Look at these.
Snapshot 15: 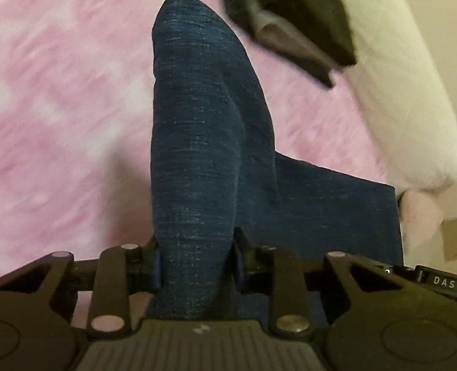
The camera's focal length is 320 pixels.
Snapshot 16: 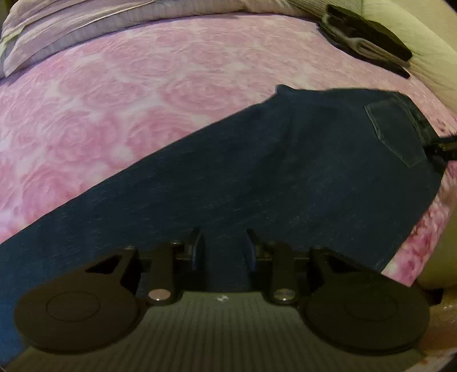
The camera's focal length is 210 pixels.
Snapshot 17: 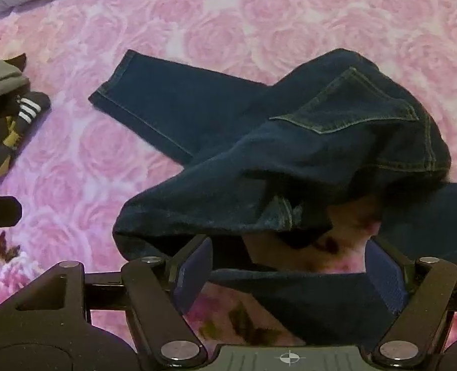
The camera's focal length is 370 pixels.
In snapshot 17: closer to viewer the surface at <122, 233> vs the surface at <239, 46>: surface at <122, 233>
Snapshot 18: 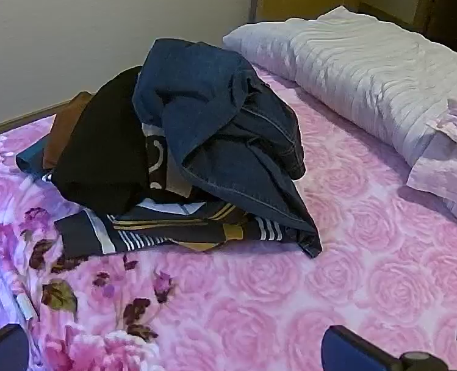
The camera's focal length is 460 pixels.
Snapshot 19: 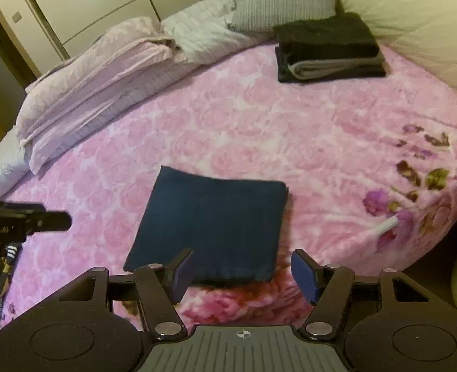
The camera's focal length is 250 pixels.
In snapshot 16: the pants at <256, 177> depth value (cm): 19.4
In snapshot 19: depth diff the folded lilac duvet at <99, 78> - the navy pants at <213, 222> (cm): 31.2
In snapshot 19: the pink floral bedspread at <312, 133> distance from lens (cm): 56.4
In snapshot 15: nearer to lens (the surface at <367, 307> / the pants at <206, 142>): surface at <367, 307>
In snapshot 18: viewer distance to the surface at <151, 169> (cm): 67.1
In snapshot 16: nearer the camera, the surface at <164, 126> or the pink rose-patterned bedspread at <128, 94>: surface at <164, 126>
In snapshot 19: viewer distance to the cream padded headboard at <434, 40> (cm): 47.1
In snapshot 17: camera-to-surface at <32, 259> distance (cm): 54.0
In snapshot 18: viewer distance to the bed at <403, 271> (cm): 78.7
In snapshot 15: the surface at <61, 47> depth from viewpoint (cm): 28.5
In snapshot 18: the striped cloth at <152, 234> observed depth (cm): 71.8
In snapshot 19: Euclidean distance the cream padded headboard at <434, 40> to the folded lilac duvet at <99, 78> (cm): 109.9
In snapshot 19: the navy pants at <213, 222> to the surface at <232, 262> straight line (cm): 8.9
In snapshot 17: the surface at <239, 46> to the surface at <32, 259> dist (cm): 50.3
